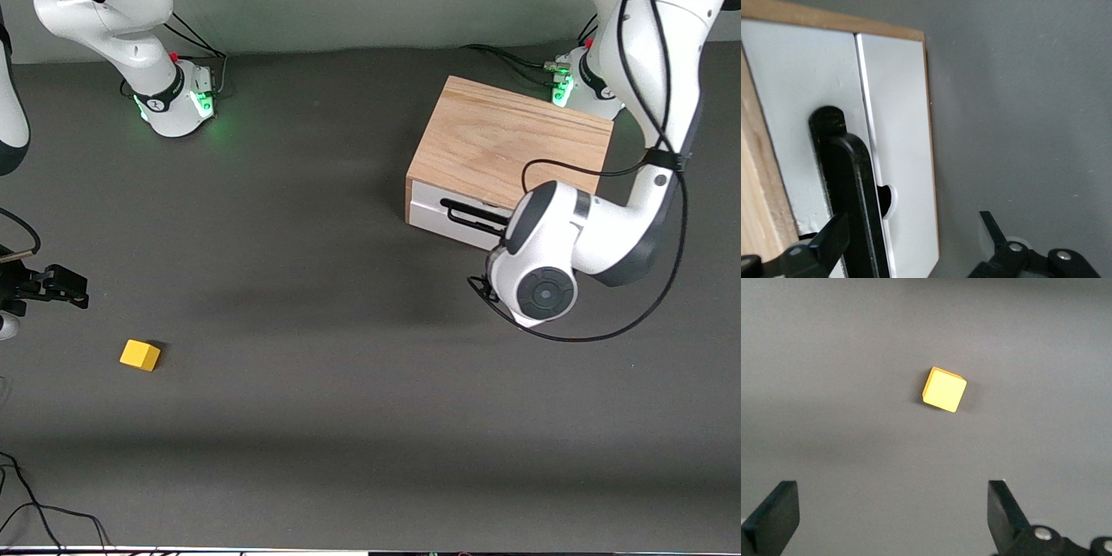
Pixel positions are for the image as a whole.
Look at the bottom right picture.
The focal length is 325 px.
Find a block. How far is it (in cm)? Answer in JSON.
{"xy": [944, 391], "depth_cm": 46.6}
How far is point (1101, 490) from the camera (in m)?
0.54
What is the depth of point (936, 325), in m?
0.51
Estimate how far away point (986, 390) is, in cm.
51.8
